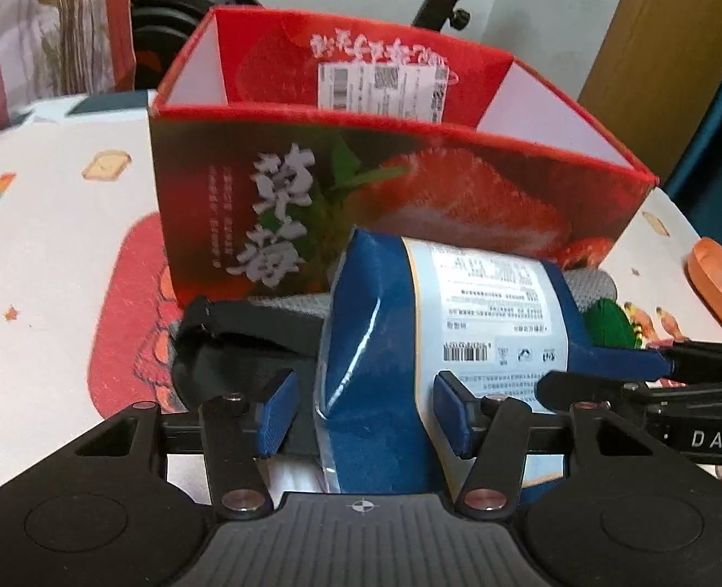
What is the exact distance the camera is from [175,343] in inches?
6.70

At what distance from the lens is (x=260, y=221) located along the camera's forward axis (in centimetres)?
19.2

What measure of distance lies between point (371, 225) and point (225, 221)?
7.3 centimetres

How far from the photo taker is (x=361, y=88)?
35.7 cm

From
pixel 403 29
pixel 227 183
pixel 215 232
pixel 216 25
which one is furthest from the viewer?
pixel 403 29

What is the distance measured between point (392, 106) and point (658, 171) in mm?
738

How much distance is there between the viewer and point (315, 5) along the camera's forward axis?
0.91 m

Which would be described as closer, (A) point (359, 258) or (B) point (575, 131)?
(A) point (359, 258)

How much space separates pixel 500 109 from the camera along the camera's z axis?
0.38 m

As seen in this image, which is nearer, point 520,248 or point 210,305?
point 210,305

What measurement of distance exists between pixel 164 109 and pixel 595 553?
18.3 centimetres

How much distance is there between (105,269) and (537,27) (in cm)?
100.4

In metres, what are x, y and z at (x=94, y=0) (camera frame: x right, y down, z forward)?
(-0.420, -0.451, 0.413)

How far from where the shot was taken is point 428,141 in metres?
0.17

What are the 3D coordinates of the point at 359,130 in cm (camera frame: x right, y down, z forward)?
(-0.1, -6.8, 16.4)

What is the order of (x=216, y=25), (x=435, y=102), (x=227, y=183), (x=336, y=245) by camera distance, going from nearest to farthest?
(x=227, y=183)
(x=336, y=245)
(x=216, y=25)
(x=435, y=102)

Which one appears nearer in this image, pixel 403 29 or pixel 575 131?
pixel 575 131

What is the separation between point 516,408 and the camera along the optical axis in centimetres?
9.5

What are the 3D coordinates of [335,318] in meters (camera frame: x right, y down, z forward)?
(-0.010, 0.010, 0.166)

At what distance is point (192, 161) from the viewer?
0.16 m

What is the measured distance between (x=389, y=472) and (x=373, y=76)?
34.2 cm

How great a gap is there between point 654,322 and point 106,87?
33.58 inches

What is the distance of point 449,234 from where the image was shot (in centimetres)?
22.3
